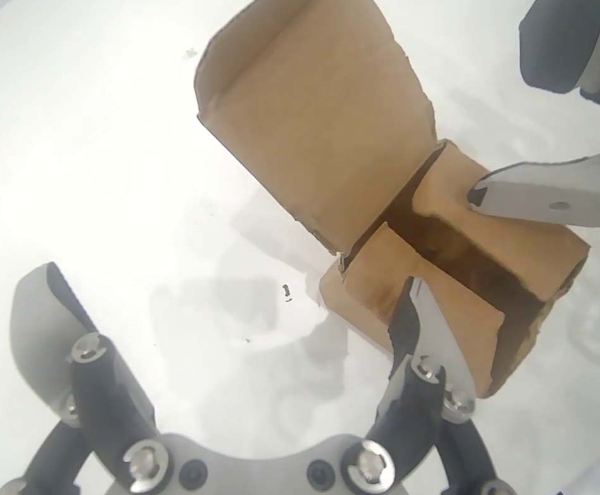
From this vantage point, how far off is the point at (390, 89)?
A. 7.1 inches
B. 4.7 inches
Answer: B.
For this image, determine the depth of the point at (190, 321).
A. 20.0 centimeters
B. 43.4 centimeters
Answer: A.
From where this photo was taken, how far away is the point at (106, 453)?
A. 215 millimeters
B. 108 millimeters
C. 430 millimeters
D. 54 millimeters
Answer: D.
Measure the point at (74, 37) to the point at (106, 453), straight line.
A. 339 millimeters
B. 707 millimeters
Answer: A.
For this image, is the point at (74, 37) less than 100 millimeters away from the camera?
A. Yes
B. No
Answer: B.
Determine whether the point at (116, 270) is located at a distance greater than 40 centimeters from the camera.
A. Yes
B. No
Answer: B.
